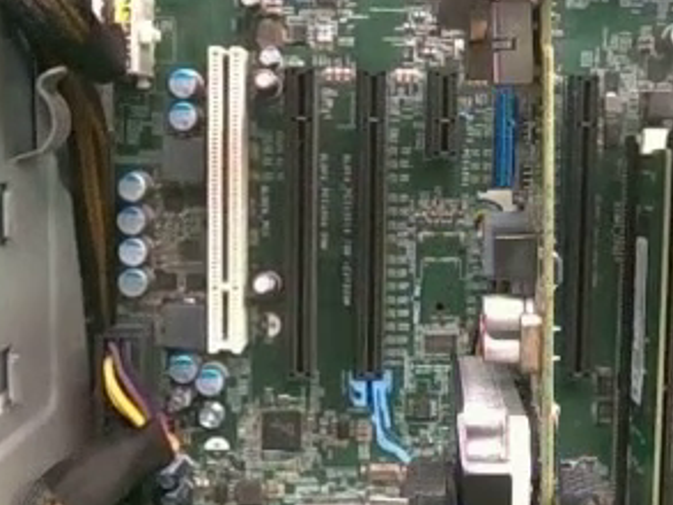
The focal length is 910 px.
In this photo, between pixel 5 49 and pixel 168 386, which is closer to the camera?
pixel 5 49

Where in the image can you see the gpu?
(508, 345)

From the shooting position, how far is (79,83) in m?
0.239

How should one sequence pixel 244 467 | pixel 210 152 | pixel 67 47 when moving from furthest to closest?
pixel 244 467
pixel 210 152
pixel 67 47

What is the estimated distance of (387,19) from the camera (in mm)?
262

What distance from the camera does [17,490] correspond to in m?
0.226

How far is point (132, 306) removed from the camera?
0.274 meters

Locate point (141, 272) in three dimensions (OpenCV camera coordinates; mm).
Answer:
(-55, 5, 266)

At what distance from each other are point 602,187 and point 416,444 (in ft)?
0.315

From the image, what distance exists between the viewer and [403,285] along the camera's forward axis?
27.1 centimetres

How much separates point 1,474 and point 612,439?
0.169 metres

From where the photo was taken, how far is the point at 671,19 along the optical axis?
257mm

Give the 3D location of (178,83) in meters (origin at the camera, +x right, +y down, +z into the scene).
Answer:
(-0.044, -0.048, 0.259)

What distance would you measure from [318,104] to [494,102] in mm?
52

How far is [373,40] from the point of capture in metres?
0.263

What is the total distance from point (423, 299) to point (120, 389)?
8.8 centimetres

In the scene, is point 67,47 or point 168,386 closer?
point 67,47

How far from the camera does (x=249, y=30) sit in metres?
0.264
